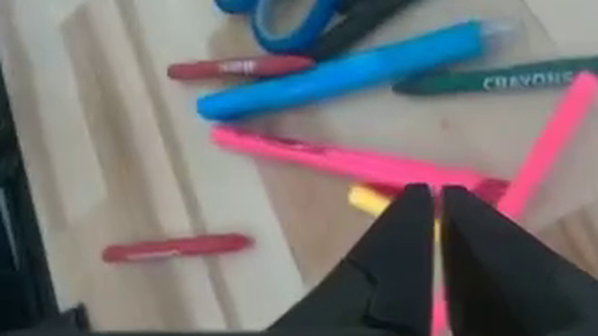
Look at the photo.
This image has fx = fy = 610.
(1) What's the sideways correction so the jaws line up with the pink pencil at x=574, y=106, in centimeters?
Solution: right: 5.7 cm
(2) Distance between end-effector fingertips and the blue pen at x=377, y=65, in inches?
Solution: 5.1 in
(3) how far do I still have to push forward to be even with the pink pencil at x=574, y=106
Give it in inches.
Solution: 3.9 in
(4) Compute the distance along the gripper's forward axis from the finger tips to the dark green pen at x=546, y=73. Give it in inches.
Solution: 4.1 in
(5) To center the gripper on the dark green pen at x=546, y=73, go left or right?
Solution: right
